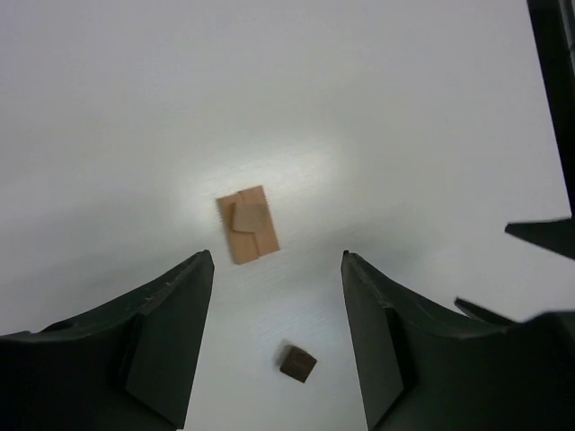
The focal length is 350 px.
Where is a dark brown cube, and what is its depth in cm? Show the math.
Pixel: (298, 364)
Opposite edges: (292, 377), (305, 351)
Span in pixels = sqrt((305 - 292)^2 + (377 - 351)^2) = 29 px
Actual span ≈ 3.1 cm
Distance = focal length * actual span / span in pixels = 350 * 3.1 / 29 = 37.4 cm
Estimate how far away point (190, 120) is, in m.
0.368
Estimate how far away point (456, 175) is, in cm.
47.9
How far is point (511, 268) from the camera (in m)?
0.513
